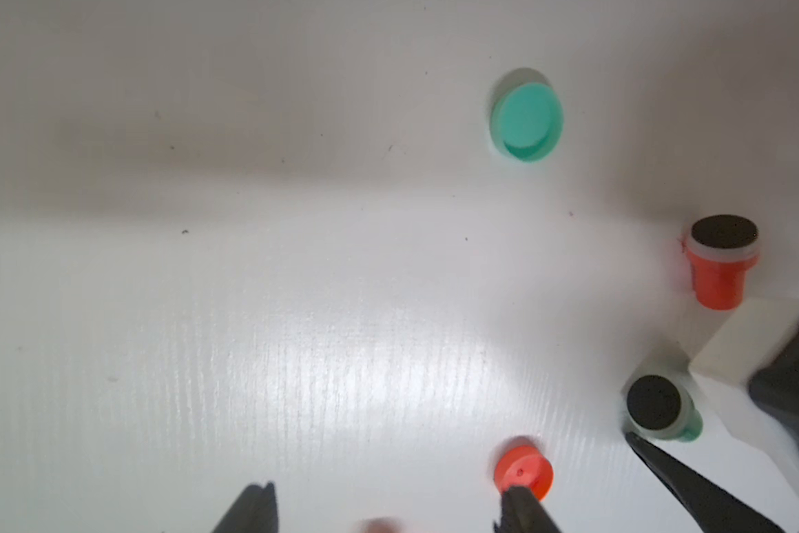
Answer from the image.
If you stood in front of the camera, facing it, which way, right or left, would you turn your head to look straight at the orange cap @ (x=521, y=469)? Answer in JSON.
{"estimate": "left"}

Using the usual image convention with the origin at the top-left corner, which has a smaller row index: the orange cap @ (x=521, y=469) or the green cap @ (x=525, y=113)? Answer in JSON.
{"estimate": "the green cap"}

